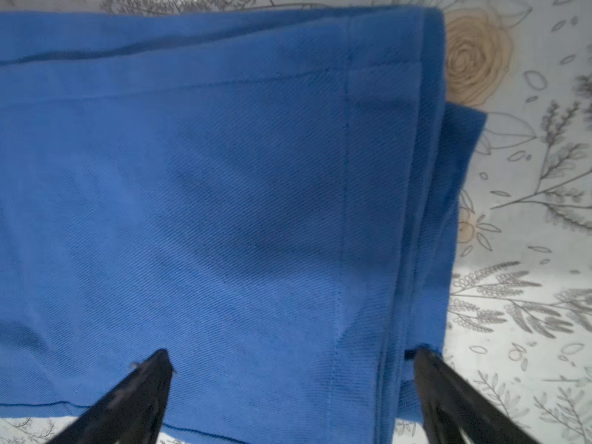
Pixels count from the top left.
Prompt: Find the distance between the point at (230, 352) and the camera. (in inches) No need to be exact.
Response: 5 inches.

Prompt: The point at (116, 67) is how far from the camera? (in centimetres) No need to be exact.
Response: 11 centimetres.

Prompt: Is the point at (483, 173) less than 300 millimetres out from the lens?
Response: Yes.

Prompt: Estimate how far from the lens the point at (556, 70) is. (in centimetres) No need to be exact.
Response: 10 centimetres.

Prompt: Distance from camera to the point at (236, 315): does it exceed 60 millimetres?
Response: Yes.

